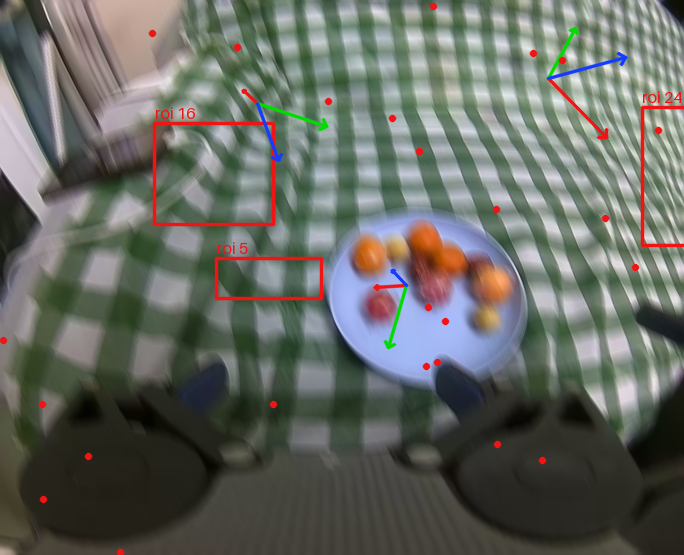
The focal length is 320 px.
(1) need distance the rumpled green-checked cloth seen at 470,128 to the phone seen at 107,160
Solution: 545 mm
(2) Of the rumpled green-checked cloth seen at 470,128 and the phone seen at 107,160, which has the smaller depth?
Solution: the phone
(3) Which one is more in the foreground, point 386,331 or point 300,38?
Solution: point 386,331
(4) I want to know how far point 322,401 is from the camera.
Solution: 259 mm
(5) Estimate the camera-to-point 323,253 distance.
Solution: 359 mm
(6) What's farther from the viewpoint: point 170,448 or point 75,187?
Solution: point 75,187
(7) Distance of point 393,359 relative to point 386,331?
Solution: 29 mm
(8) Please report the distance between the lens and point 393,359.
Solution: 281 mm
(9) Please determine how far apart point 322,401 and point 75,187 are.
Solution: 314 mm
